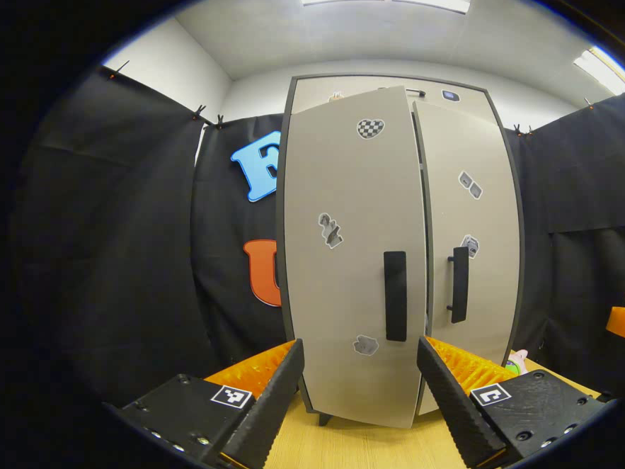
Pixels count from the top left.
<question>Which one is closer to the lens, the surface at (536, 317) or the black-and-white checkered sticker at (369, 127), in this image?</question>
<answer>Looks like the black-and-white checkered sticker at (369, 127).</answer>
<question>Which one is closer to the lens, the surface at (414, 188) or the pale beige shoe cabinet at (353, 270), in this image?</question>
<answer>Looks like the surface at (414, 188).</answer>
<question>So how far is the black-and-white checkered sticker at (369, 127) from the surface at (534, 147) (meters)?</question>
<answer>My estimate is 1.161m.</answer>
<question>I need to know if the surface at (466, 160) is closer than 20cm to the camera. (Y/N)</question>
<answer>N</answer>
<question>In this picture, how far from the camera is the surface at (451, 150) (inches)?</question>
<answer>12.0in from the camera.</answer>
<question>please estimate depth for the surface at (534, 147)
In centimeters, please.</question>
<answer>The camera is 68.2cm from the surface at (534, 147).</answer>
